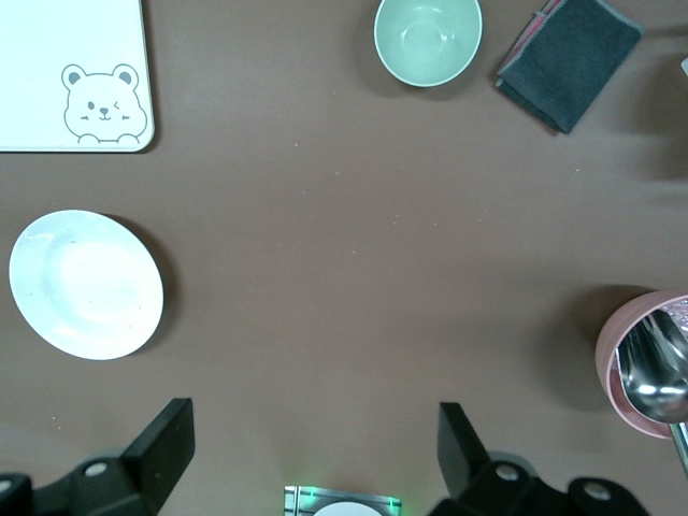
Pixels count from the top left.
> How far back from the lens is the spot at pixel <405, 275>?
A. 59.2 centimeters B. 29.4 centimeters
A
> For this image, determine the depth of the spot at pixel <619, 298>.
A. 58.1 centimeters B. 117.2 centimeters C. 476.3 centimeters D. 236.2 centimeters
A
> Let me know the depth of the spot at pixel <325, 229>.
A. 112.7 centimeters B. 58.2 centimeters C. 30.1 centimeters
B
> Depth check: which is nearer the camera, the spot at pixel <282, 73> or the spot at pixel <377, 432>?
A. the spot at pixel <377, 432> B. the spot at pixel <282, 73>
B
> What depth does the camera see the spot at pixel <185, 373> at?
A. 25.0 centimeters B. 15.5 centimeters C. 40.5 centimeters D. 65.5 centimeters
D
